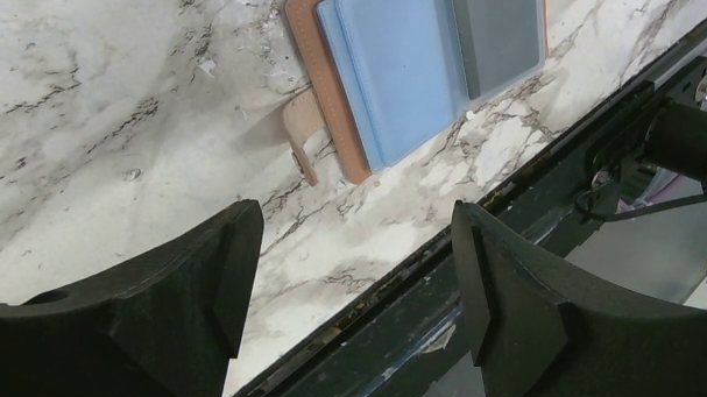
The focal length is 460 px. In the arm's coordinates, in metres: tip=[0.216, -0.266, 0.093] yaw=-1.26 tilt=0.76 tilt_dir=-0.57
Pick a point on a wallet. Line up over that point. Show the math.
Wallet: at (425, 29)
Spot straight below the gripper: (258, 138)
Offset right in the picture: about 0.087 m
Offset up in the picture: about 0.042 m
Picture right, in the arm's axes = (cos(yaw), sin(yaw)) = (cos(-1.26), sin(-1.26)) = (0.306, -0.952)
Picture up, in the arm's axes = (-sin(yaw), cos(yaw)) = (0.952, 0.306)
Move = offset right * picture right + offset up * picture up = 0.087 * (0.306, -0.952) + 0.042 * (0.952, 0.306) = (0.067, -0.070) m
Target = tip + move = (0.216, -0.266) + (0.067, -0.070) = (0.283, -0.336) m
Length of the move = sqrt(0.067^2 + (-0.070)^2) = 0.097 m
Already lined up (within 0.02 m)? 0.097 >= 0.02, so no
